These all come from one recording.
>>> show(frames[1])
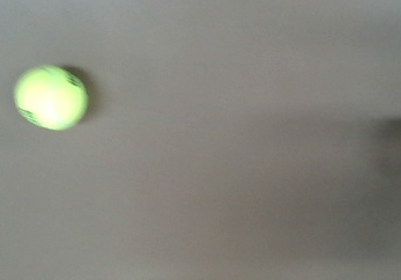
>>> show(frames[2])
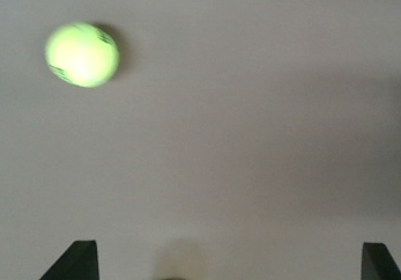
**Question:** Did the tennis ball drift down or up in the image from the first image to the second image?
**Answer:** up

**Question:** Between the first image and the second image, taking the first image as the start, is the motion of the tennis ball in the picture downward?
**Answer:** no

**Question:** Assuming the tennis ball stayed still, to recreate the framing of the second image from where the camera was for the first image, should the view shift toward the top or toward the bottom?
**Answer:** toward the bottom

